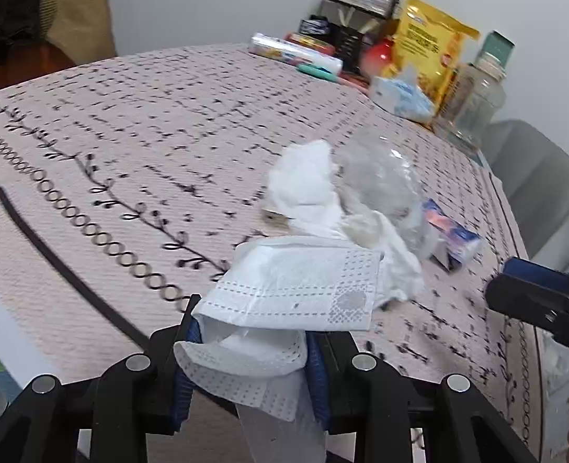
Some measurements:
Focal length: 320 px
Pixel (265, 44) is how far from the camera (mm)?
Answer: 597
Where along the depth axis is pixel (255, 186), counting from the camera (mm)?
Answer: 256
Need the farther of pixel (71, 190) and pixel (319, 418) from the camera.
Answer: pixel (71, 190)
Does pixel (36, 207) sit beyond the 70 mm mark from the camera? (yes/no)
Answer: yes
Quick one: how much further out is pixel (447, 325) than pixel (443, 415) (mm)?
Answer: 150
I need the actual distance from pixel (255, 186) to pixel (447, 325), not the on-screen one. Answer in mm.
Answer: 186
